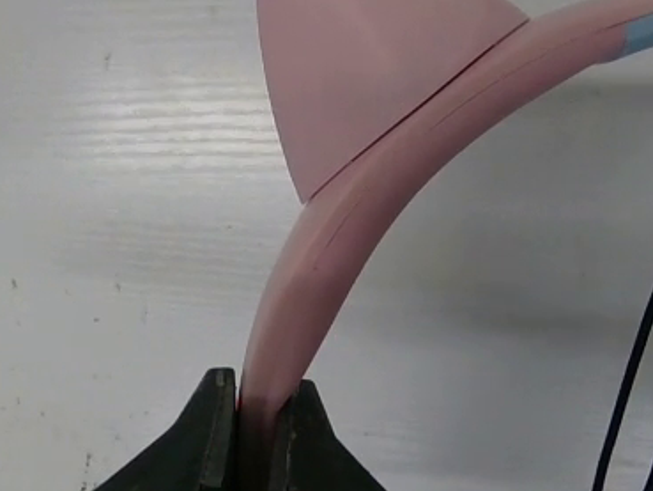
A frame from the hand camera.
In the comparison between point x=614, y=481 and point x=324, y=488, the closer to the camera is point x=324, y=488.
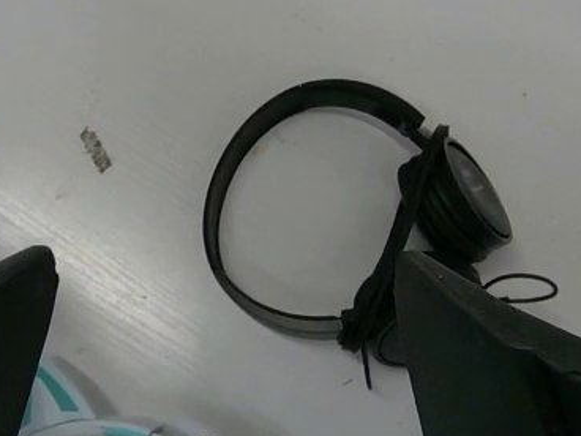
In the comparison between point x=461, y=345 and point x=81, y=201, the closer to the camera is point x=461, y=345.
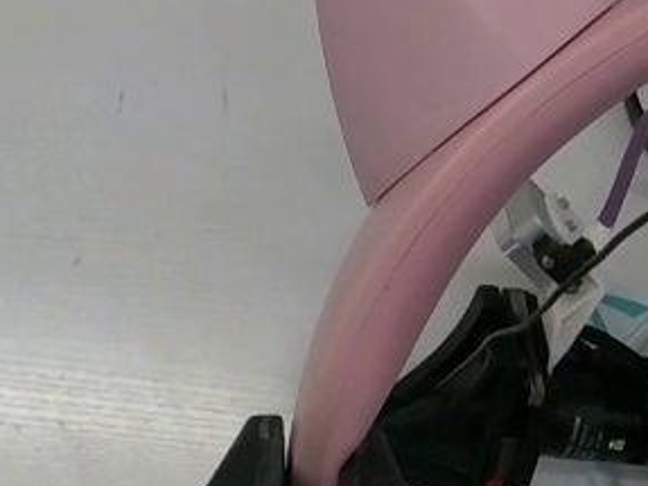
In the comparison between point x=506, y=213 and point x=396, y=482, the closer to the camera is point x=396, y=482.
